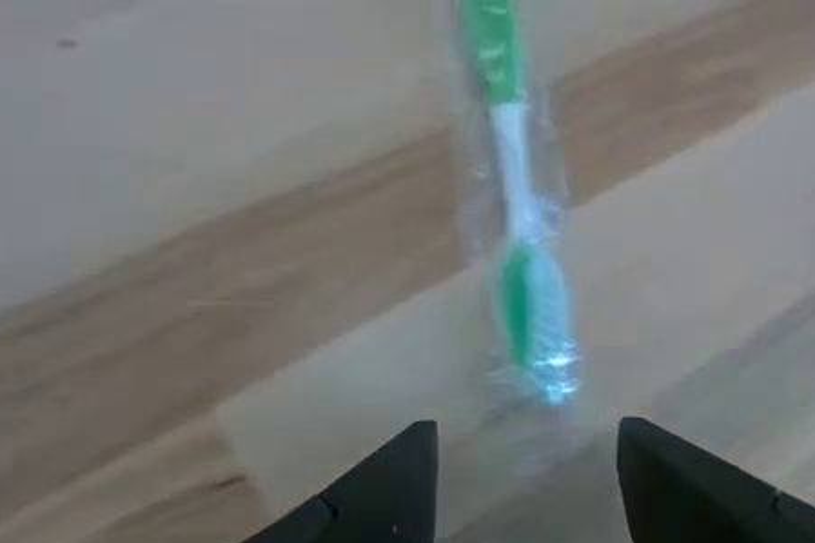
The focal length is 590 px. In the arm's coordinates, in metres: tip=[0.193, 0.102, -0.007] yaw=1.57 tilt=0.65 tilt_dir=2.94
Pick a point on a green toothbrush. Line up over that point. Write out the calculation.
Green toothbrush: pixel (532, 284)
Where the gripper would land: (524, 440)
Gap right in the picture ~ 0.003 m
Gap up in the picture ~ 0.033 m
Picture right, in the arm's axes = (cos(yaw), sin(yaw)) = (cos(1.57), sin(1.57)) = (0.001, 1.000)
Picture up, in the arm's axes = (-sin(yaw), cos(yaw)) = (-1.000, 0.001)
Move = gap right * picture right + gap up * picture up = 0.003 * (0.001, 1.000) + 0.033 * (-1.000, 0.001) = (-0.033, 0.003) m
New position = tip + move = (0.193, 0.102) + (-0.033, 0.003) = (0.160, 0.105) m
Distance to move = sqrt((-0.033)**2 + 0.003**2) = 0.033 m
Lined up to begin with (within 0.02 m)? 0.033 >= 0.02, so no
